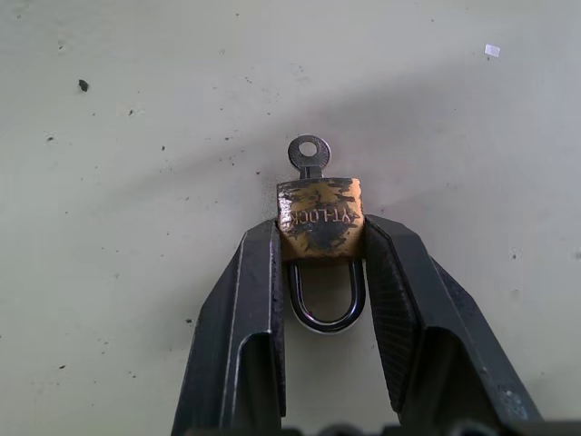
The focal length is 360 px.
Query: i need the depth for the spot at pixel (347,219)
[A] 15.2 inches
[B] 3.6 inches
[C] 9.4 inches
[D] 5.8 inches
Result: B
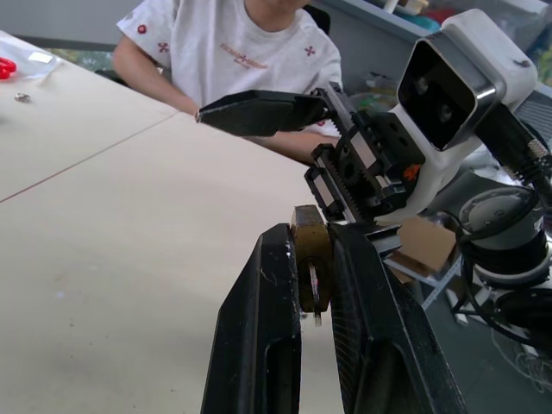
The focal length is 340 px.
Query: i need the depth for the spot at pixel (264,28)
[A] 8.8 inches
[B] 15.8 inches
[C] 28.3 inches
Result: C
